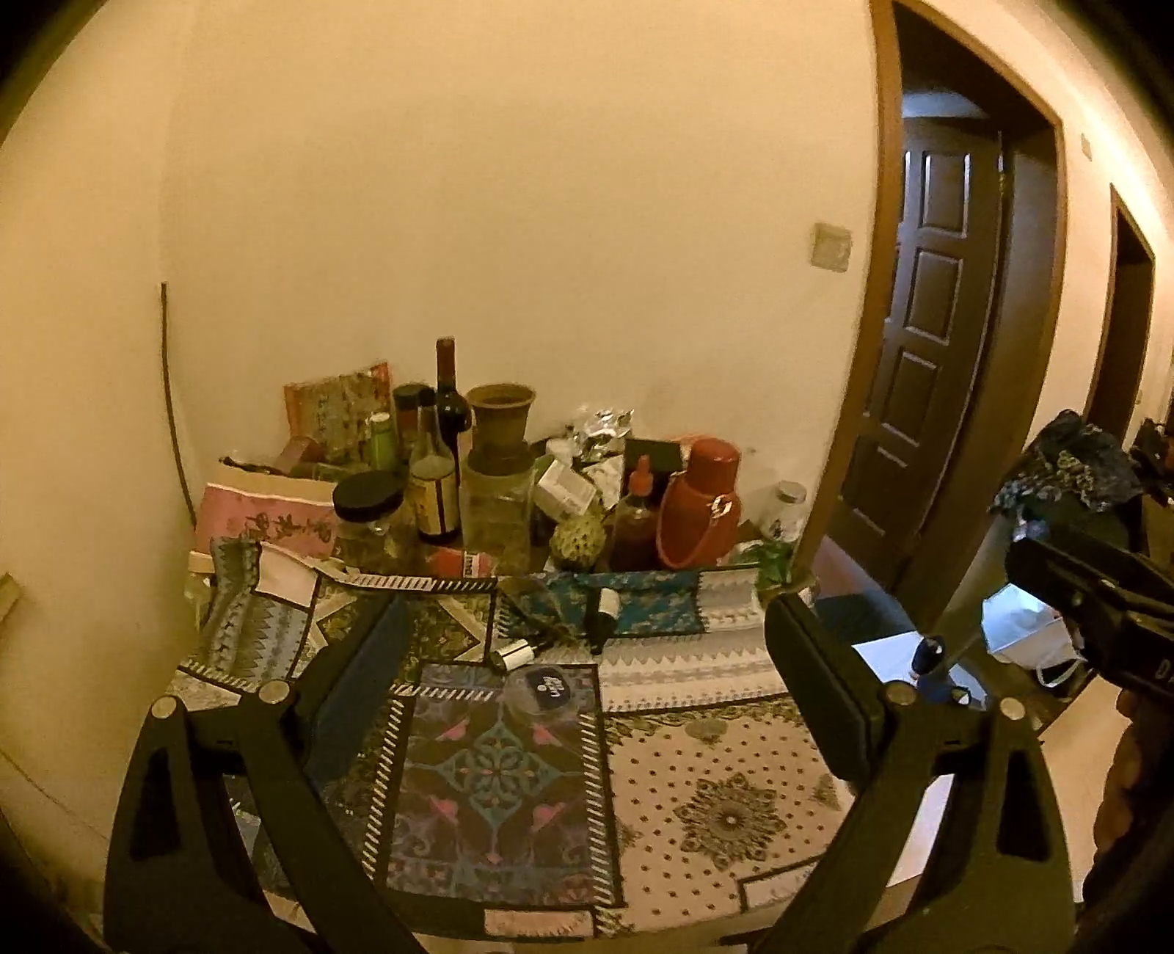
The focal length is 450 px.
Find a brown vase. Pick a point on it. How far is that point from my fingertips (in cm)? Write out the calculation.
Where the fingertips would meet: pixel (586, 589), depth ≈ 13.1 cm
Brown vase: pixel (499, 452), depth ≈ 53.2 cm
Ahead = object depth − fingertip depth = 53.2 − 13.1 = 40.1 cm
Right of the fingertips ≈ -10.5 cm
Down from the fingertips ≈ -5.9 cm
Distance = √(ahead² + right² + down²) = √(40.1² + (-10.5)² + (-5.9)²) = 41.9 cm
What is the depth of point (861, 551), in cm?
166.9
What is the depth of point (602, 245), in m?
0.67
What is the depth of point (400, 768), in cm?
33.0
